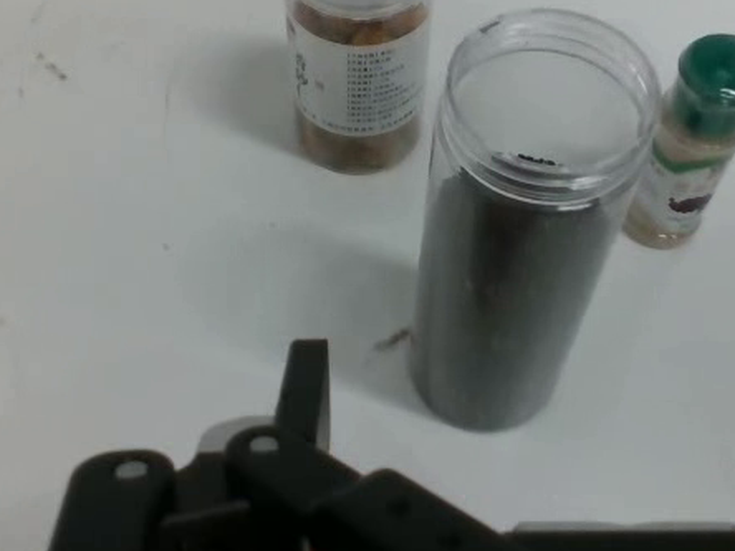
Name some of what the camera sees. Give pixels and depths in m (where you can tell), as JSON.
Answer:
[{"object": "bottle", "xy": [697, 139], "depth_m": 0.403}, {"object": "tall clear jar", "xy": [520, 224]}]

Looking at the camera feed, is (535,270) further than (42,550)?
No

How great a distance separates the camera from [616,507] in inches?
15.84

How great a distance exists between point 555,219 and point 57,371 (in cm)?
24.1

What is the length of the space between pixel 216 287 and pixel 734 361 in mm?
231

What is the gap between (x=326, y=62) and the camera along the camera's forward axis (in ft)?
1.389

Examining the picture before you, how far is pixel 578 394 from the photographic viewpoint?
428 mm

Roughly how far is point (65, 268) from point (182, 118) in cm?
10.0

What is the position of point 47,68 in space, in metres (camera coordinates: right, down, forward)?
(-0.165, -0.107, 0.520)

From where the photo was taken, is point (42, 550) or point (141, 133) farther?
point (141, 133)

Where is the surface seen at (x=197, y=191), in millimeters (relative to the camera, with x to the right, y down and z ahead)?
(-81, -41, 481)

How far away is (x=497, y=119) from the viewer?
28.1cm

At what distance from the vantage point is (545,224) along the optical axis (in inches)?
11.39

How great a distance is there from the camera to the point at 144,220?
1.546 feet

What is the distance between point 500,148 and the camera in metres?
0.278

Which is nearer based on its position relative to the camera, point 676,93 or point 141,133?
point 676,93

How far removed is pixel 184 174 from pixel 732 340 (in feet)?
0.869

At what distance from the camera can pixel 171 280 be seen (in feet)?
1.492
